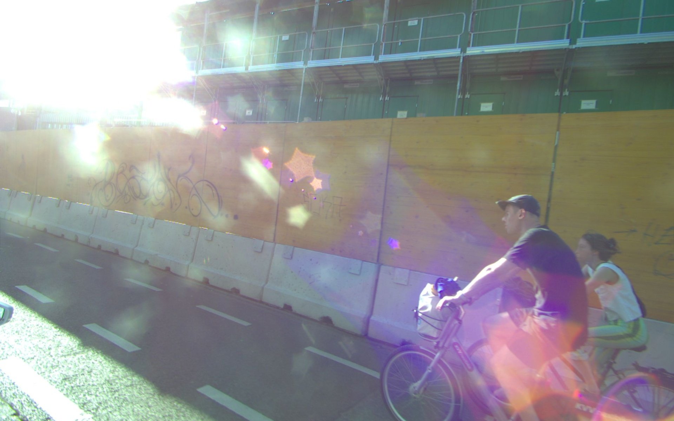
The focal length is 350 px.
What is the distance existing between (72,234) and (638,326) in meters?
11.6

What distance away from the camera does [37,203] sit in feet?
36.0

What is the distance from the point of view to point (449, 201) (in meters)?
4.53

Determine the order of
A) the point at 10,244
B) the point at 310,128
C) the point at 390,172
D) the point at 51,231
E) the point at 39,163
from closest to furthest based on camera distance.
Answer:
the point at 390,172 → the point at 310,128 → the point at 10,244 → the point at 51,231 → the point at 39,163

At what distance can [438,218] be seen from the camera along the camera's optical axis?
15.1 feet

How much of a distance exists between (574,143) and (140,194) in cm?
844

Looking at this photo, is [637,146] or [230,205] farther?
[230,205]

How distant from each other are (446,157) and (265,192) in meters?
3.17

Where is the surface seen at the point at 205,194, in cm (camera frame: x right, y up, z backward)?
(-268, 49, -696)

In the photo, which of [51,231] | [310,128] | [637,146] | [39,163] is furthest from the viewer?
[39,163]

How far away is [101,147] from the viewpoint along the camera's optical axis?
9.04 m

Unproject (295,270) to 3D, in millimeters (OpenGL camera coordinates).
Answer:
(-704, -793, -5663)

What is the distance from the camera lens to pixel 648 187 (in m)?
3.51

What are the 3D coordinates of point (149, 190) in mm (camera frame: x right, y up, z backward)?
(-4329, 650, -7927)

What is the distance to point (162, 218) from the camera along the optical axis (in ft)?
25.2

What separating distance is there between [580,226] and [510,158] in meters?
1.04

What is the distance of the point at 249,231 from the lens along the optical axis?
20.8ft

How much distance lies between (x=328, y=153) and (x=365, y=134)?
2.21 ft

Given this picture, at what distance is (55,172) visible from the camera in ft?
34.0

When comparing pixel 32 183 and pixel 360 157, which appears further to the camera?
pixel 32 183

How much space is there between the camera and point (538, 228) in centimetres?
235

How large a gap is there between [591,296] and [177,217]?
7267 mm
